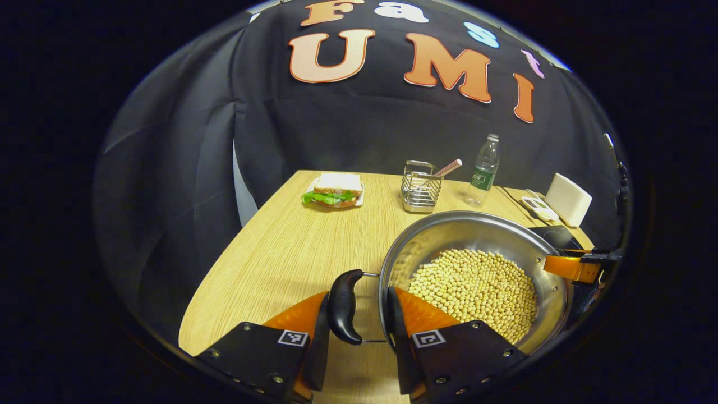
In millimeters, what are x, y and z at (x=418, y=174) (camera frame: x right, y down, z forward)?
(128, -75, 360)

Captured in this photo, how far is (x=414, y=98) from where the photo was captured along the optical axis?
513 mm

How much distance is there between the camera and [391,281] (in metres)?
0.161

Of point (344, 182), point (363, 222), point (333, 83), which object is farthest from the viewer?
point (333, 83)

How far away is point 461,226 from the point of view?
230 millimetres

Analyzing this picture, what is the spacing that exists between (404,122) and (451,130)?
0.190 meters

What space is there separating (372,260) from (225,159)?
25.97 inches

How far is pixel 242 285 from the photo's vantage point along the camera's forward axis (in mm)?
194

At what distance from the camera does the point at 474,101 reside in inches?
18.51

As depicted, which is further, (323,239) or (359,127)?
(359,127)

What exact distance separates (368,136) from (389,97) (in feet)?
0.616

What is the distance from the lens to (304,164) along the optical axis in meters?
0.718

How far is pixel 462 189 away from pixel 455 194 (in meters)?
0.077

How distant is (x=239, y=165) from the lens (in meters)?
0.603

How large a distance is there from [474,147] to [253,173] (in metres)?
0.929

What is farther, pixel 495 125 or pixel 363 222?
pixel 495 125

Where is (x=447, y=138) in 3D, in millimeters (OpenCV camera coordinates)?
(346, -294, 587)

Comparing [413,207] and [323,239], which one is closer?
[323,239]

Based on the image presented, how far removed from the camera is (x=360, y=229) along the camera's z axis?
1.131ft

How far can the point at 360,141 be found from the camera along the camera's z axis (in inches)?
25.17

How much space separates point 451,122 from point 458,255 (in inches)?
22.79

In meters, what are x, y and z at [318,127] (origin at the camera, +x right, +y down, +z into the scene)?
(-0.150, -0.337, 0.615)

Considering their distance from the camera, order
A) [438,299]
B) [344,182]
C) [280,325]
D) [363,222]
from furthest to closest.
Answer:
1. [344,182]
2. [363,222]
3. [438,299]
4. [280,325]
